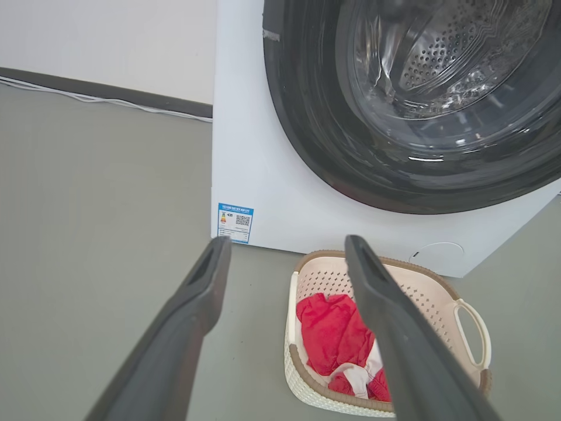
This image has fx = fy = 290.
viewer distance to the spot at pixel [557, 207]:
0.950 m
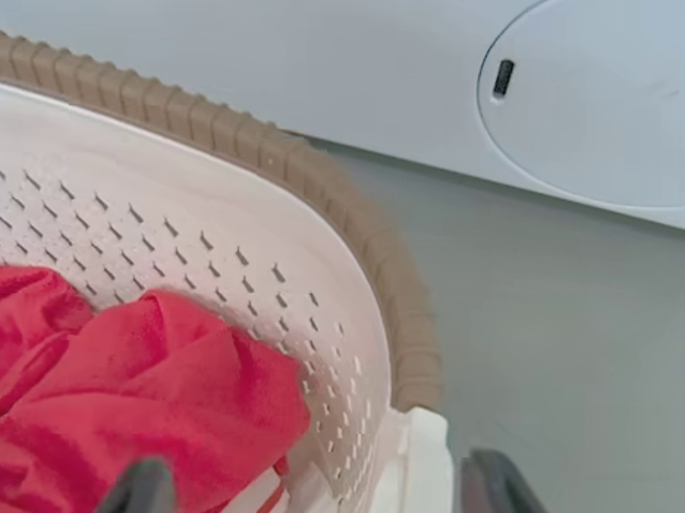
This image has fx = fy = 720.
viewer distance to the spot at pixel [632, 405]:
0.288 m
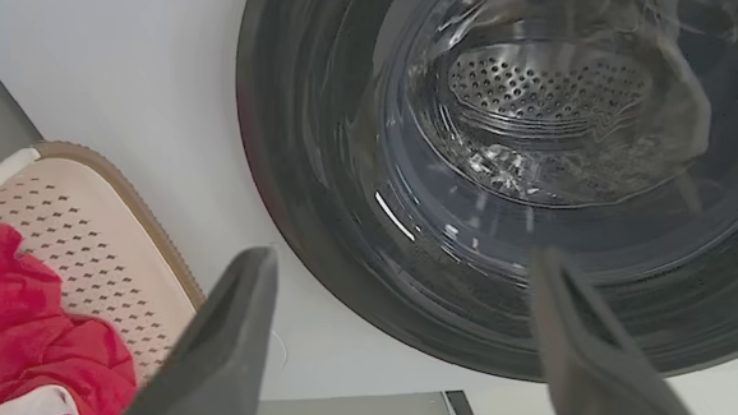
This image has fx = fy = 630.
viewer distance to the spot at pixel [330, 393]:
0.733 m
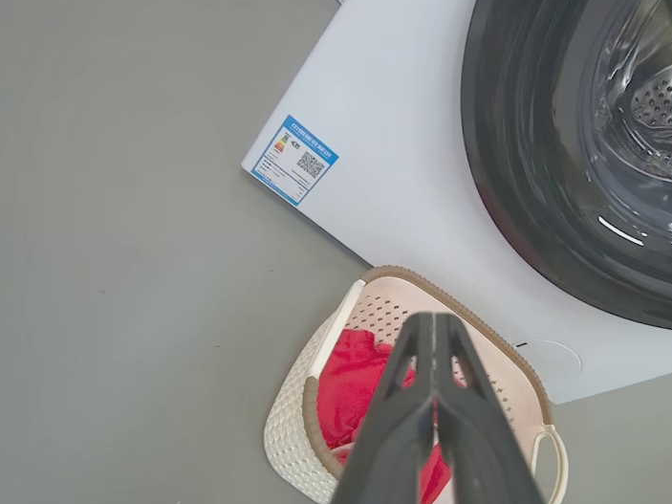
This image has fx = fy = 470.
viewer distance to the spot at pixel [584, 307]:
0.537 m
